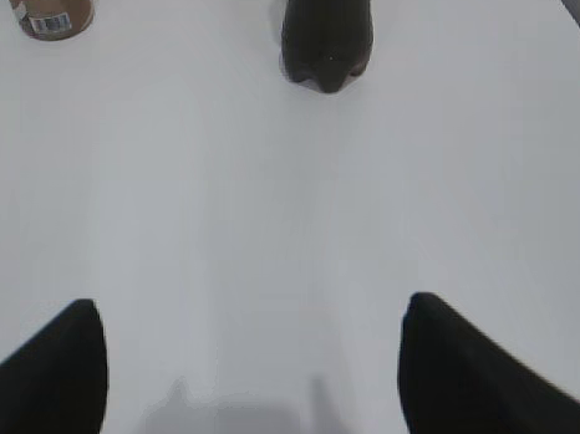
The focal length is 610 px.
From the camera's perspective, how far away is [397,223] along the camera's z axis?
335 millimetres

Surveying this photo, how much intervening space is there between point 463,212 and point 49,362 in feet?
0.924

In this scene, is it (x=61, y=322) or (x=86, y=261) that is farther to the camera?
(x=86, y=261)

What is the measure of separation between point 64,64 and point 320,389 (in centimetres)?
28.4

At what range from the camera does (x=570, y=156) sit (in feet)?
1.195

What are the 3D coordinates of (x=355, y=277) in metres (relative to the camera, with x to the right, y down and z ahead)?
(0.033, 0.031, 0.314)

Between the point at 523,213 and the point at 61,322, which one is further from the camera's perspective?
the point at 523,213

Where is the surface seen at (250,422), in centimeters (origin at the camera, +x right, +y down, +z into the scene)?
(-1.7, 9.0, 26.9)

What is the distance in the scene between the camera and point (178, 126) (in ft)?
1.243

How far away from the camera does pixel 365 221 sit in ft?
1.099

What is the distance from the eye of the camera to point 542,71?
0.409 metres

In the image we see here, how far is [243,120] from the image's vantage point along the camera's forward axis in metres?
0.382

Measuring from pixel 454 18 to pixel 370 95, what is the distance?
10.3 centimetres

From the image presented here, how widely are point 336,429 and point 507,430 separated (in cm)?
20.2

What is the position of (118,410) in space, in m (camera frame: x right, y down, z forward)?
(-0.076, 0.087, 0.270)

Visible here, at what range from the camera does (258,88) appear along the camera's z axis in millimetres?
399

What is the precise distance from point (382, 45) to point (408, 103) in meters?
0.060

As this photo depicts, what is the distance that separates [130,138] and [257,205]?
95 millimetres

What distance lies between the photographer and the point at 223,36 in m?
0.432

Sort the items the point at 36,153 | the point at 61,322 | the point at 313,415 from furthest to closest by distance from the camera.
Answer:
the point at 36,153, the point at 313,415, the point at 61,322

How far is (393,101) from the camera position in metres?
0.392

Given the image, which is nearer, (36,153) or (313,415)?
(313,415)

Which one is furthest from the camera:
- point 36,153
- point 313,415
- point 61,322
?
point 36,153
